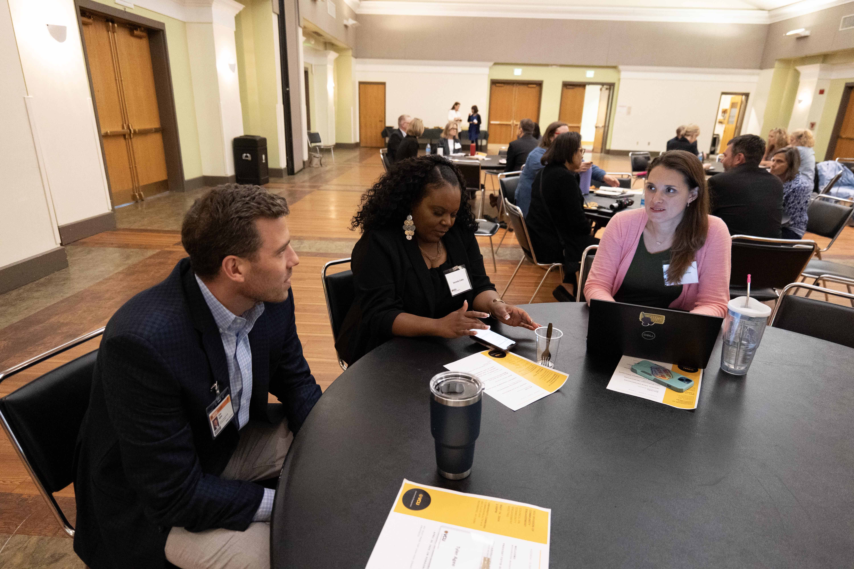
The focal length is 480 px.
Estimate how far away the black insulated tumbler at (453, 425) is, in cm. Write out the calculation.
Edges: (456, 371), (456, 480)
Real size ≈ 19.2 cm
Size in the image = 480 − 371 = 109 px
Depth = focal length × real size / size in the image = 480 × 19.2 / 109 = 84.6 cm
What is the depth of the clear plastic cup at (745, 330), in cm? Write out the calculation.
Edges: (752, 297), (726, 371)
Real size ≈ 21.3 cm
Size in the image = √((752 − 726)² + (371 − 297)²) = 78 px
Depth = focal length × real size / size in the image = 480 × 21.3 / 78 = 131.1 cm
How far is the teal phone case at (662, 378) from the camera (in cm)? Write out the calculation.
Edges: (634, 363), (689, 388)
Real size ≈ 16.1 cm
Size in the image = √((689 − 634)² + (388 − 363)²) = 60 px
Depth = focal length × real size / size in the image = 480 × 16.1 / 60 = 128.8 cm
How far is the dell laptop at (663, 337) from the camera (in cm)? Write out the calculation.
Edges: (588, 325), (715, 342)
Real size ≈ 34.3 cm
Size in the image = √((715 − 588)² + (342 − 325)²) = 128 px
Depth = focal length × real size / size in the image = 480 × 34.3 / 128 = 128.6 cm
